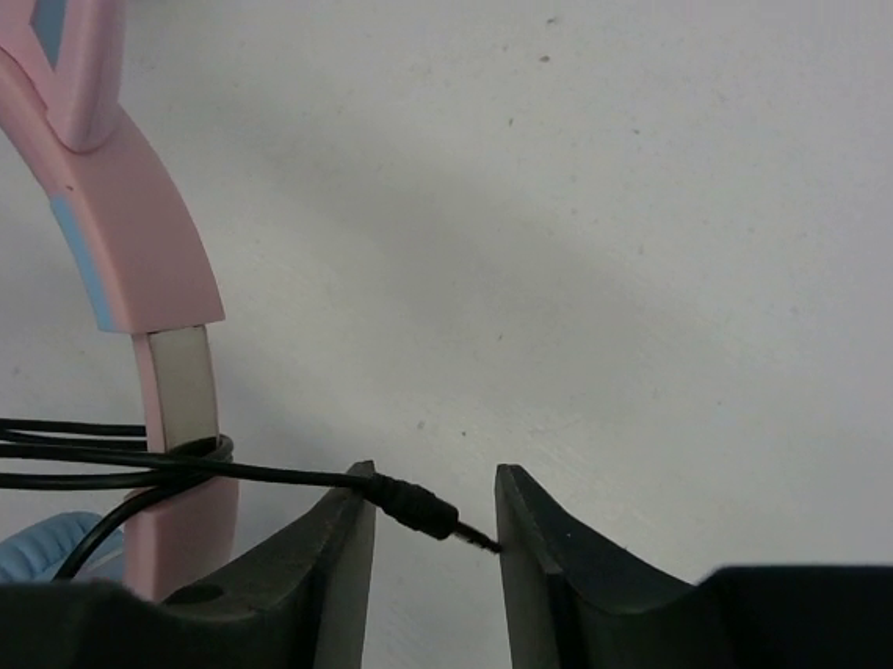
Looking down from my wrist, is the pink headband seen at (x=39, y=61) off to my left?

yes

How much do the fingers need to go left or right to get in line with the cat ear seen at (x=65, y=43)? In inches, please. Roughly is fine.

Approximately 2 inches left.

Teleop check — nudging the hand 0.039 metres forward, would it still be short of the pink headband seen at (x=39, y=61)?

no

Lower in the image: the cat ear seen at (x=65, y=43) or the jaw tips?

The jaw tips are lower in the image.

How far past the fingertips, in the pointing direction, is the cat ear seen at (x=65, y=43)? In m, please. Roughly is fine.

Around 0.02 metres to go.

